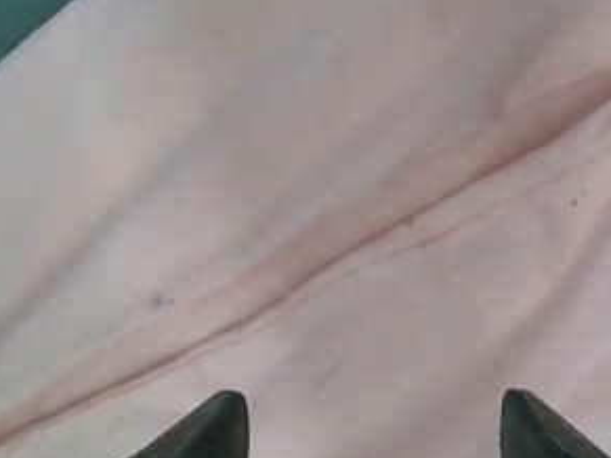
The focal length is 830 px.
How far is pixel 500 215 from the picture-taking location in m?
0.239

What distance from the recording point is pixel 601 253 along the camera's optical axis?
23.0 centimetres

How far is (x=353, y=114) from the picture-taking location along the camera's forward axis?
0.248 m

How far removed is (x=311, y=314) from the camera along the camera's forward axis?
0.894ft

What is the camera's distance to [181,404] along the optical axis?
11.91 inches

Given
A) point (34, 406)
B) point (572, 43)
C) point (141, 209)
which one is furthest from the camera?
point (34, 406)

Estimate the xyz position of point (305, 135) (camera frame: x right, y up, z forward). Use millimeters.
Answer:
(1, 28, 256)

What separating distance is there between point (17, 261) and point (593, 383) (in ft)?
0.679

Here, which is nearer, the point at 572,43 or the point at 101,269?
the point at 572,43

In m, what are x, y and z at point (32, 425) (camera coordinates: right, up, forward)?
(-0.108, -0.079, 0.335)

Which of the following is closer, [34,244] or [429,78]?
[429,78]

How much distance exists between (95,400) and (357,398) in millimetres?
107

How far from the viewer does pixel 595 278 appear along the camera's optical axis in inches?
9.14

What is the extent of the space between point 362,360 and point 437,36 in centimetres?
10.5

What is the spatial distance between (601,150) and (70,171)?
0.176 metres

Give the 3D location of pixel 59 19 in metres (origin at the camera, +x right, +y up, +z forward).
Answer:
(-0.078, 0.067, 0.279)

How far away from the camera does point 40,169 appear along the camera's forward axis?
0.297 meters

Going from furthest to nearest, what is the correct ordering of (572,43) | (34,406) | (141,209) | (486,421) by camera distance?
(34,406), (141,209), (486,421), (572,43)

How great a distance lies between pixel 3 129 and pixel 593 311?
0.680ft

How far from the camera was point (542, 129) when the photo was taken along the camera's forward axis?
0.229 metres

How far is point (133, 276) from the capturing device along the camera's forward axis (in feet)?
0.962

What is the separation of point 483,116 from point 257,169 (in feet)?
0.242
